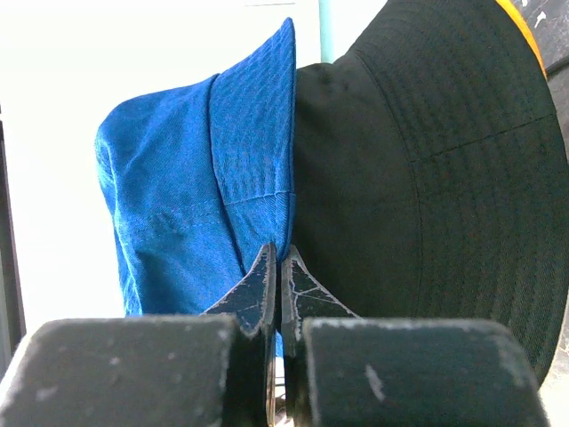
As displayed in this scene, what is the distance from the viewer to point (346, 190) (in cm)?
17.0

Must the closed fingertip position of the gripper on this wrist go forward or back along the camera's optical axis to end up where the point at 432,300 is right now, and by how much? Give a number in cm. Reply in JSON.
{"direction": "forward", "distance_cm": 2.3}

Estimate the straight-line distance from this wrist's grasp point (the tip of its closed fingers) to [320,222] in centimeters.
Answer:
2.8

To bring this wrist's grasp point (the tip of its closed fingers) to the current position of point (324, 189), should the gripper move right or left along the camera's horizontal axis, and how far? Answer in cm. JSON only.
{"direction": "right", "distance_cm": 2.1}

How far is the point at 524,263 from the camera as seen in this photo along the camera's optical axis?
173mm

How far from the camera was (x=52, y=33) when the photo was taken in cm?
86.4

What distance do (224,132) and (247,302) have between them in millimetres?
89

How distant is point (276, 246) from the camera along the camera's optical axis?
0.135 m

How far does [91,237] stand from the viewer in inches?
35.82

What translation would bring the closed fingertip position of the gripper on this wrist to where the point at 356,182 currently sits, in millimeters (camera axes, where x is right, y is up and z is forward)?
(37, 32, 21)

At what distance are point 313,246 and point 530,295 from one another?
11.5 cm

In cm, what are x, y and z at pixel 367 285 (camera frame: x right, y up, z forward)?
(4.0, -3.4, 16.8)

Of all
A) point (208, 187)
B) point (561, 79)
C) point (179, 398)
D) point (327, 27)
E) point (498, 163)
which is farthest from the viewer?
point (327, 27)

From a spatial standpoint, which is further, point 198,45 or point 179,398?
point 198,45

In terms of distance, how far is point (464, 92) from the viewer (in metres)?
0.178

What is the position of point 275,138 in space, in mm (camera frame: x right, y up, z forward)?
(-4, 31, 139)

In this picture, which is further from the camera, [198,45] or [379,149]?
[198,45]

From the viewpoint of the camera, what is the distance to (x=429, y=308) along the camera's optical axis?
0.173m

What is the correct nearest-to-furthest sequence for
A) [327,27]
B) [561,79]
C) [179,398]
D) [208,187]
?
[179,398] < [208,187] < [561,79] < [327,27]

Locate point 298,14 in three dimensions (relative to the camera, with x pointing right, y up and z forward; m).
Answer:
(0.035, 0.504, 0.869)

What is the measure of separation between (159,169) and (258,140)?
0.052 metres

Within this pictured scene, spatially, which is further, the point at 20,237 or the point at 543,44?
the point at 20,237

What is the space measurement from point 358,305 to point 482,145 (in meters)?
0.102

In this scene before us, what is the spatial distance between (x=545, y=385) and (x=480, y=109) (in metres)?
0.223

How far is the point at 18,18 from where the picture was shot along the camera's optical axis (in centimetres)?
85.7

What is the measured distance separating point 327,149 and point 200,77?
81.4 cm

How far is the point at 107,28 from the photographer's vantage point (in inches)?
34.11
